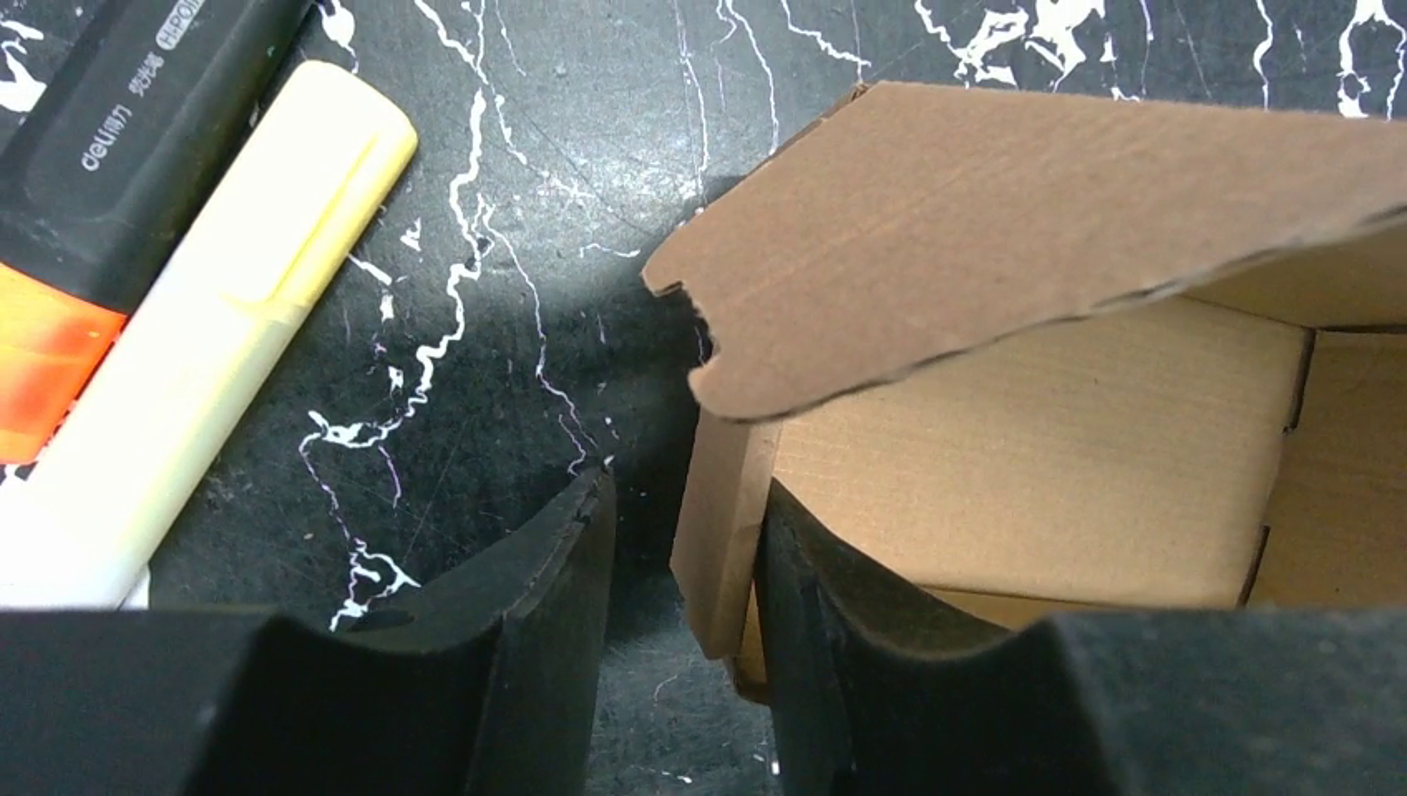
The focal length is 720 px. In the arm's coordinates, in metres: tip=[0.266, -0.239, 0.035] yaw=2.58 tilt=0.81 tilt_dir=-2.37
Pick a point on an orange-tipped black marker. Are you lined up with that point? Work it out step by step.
Orange-tipped black marker: at (120, 150)
Spot straight below the gripper: (679, 490)
Gap right in the image ≈ -0.098 m
Gap up in the image ≈ 0.064 m
Image right, in the arm's axes = (cos(yaw), sin(yaw)) = (cos(2.58), sin(2.58)) = (-0.846, 0.533)
Image up, in the arm's axes = (-sin(yaw), cos(yaw)) = (-0.533, -0.846)
Move = gap right × image right + gap up × image up = -0.098 × (-0.846, 0.533) + 0.064 × (-0.533, -0.846) = (0.049, -0.106) m
Goal = tip + move = (0.266, -0.239) + (0.049, -0.106) = (0.315, -0.345) m
Length of the move = √(0.049² + (-0.106)²) = 0.117 m
Lined up (within 0.02 m)? 0.117 ≥ 0.02, so no
